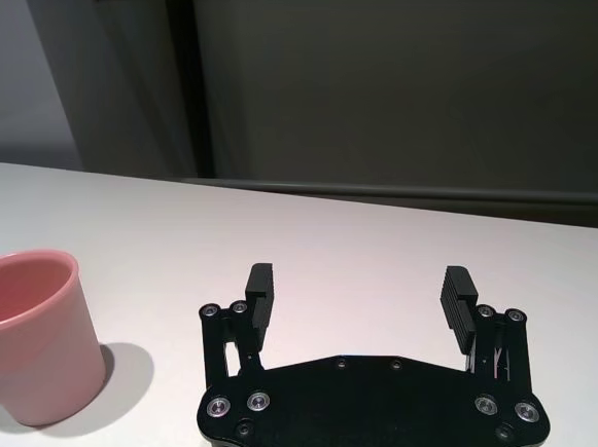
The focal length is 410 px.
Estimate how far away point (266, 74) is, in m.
0.858
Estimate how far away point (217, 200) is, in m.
0.475
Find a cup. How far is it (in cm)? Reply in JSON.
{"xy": [51, 360], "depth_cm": 21.3}
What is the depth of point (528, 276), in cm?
35.3
